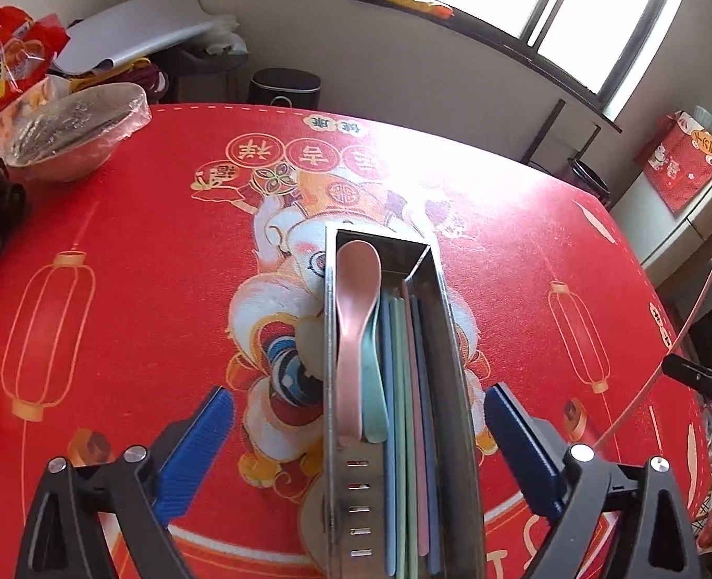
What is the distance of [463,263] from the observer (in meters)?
0.331

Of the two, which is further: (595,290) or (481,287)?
(595,290)

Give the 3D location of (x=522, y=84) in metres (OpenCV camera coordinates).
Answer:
(0.712, -0.883, 1.033)

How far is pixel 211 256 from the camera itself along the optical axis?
0.251 meters

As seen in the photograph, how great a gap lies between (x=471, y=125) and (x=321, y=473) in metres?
1.428

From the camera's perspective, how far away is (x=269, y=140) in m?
0.373

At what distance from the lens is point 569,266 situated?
1.324 ft

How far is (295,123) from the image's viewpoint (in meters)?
0.415

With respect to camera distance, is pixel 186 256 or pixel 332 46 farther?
pixel 332 46

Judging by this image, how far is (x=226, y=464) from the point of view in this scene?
16.7 centimetres

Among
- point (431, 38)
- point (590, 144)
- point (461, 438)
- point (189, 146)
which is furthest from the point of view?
point (590, 144)

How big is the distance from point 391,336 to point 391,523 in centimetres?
14.0

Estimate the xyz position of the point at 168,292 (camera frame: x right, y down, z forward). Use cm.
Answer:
(-14.7, 0.1, 22.2)

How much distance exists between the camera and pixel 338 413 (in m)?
0.176

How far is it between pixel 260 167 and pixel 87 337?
254 millimetres

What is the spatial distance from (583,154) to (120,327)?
197.3cm

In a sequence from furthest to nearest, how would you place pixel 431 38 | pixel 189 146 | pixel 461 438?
pixel 431 38, pixel 189 146, pixel 461 438

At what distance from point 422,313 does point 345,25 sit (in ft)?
3.561

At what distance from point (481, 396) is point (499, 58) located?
131.8 cm

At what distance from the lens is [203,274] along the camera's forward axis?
9.45 inches

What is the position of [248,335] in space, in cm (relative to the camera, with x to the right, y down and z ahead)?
(-7.8, 3.3, 22.2)

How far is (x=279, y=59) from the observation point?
893 mm
